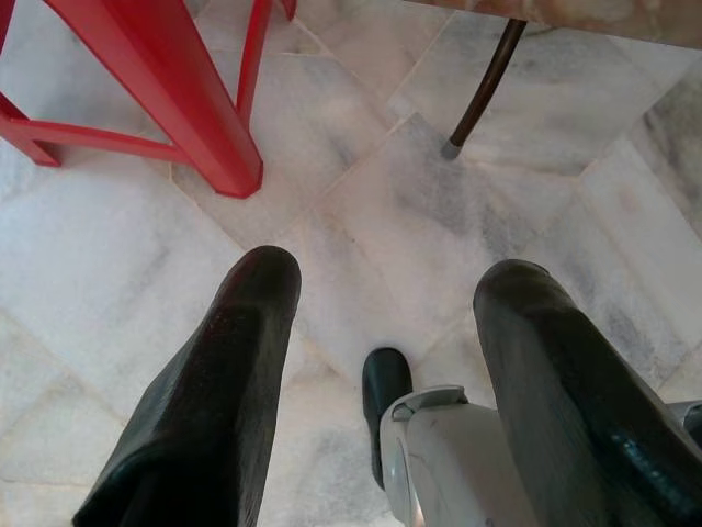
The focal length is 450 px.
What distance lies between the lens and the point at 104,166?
660 mm

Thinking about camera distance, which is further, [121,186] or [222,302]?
[121,186]

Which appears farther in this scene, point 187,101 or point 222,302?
point 187,101

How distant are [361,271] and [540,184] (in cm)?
31.3

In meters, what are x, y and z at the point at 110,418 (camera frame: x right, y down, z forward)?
(-0.344, 0.221, 0.628)

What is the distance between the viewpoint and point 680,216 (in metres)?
0.70

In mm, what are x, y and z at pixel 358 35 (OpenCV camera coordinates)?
(9, -362, 704)

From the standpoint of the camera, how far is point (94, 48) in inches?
13.29

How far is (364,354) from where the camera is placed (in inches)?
25.51

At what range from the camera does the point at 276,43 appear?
2.283 feet

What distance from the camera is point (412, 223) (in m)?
0.68

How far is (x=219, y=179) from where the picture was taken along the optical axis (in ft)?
1.96

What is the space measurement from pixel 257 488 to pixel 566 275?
69.9 cm

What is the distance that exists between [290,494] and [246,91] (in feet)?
1.80

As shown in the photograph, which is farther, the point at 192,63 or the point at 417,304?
the point at 417,304

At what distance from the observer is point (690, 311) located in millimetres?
682

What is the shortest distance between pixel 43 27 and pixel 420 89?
1.925ft

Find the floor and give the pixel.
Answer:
(362,208)
